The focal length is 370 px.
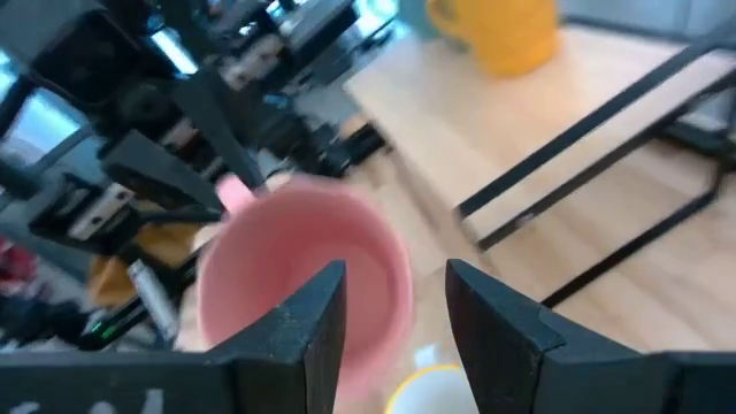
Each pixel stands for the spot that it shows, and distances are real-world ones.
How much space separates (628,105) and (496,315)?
0.825 ft

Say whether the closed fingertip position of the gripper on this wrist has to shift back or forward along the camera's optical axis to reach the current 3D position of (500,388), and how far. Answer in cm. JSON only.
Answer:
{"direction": "back", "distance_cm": 3.7}

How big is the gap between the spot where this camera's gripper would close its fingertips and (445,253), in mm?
352

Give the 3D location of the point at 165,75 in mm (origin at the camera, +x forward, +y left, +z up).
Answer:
(221, 120, 80)

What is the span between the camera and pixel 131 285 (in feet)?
4.072

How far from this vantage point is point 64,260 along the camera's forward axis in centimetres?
123.6

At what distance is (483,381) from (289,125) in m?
0.583

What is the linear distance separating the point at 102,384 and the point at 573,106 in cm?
32.0

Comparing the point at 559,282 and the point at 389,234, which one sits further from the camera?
the point at 559,282

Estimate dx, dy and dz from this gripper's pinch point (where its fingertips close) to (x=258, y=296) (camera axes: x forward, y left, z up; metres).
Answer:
(0.075, 0.064, -0.025)

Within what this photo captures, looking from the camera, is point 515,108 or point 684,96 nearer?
point 684,96

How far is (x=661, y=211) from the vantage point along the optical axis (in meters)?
0.343

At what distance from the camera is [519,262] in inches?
15.30

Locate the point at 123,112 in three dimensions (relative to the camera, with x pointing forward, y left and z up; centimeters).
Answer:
(20.9, 13.8, 5.5)

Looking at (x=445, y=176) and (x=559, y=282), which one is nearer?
(x=445, y=176)

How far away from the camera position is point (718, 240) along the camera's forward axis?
11.96 inches

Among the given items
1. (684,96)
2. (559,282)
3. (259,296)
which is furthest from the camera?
(559,282)

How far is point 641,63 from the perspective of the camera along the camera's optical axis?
27.0 cm

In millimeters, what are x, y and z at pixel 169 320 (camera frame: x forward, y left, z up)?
(666, 355, -201)

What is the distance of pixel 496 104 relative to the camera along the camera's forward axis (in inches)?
13.21

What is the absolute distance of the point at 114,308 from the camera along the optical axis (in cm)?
81.5

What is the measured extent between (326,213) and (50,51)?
151 millimetres

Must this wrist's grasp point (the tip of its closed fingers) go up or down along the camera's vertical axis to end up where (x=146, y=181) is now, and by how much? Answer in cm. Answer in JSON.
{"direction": "up", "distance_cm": 3.4}

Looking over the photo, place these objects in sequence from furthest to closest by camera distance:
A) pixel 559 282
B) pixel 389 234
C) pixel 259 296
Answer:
pixel 559 282
pixel 259 296
pixel 389 234

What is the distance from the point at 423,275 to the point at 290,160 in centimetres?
35.9

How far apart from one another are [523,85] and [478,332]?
307 mm

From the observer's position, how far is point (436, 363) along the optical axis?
0.265m
